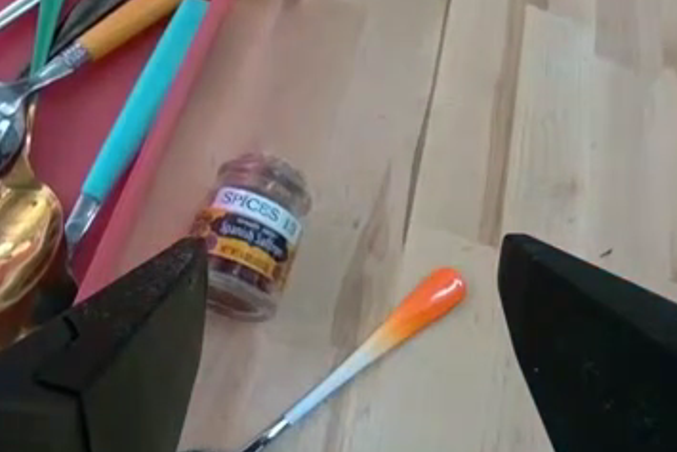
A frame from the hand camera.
In this wrist photo, which way must the light-blue handle be shifted sideways to sit at the horizontal centre? -> right
with the spice jar as reference, is the light-blue handle up or down in the image -> up
Assuming the spice jar does not move, does the gripper need to slide leftward to line up with it? (Y/N) -> Y
Would the fingertips overshoot the spice jar if the gripper advanced 0.2 m? (Y/N) -> Y
